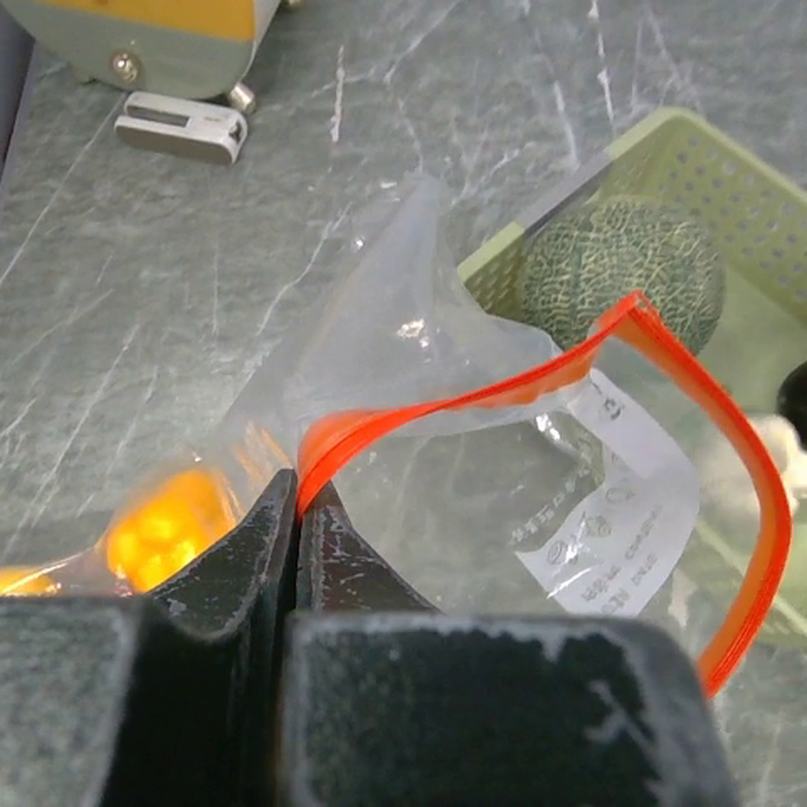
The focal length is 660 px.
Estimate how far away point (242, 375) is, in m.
0.480
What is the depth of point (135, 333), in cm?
49.8
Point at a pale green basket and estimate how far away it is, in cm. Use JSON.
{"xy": [801, 264], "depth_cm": 42.8}
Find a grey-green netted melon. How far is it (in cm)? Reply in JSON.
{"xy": [602, 251], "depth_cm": 36.1}
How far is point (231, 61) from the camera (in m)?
0.488
